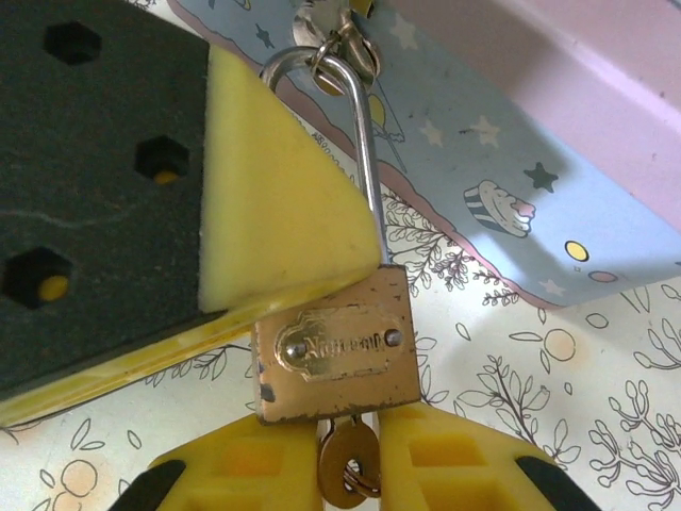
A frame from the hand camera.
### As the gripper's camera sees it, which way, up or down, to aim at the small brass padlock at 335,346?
up

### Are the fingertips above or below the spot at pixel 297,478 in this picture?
above

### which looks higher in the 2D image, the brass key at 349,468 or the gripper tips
the gripper tips

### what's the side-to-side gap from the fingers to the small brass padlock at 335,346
left 3 millimeters

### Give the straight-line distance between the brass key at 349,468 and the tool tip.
20 millimeters

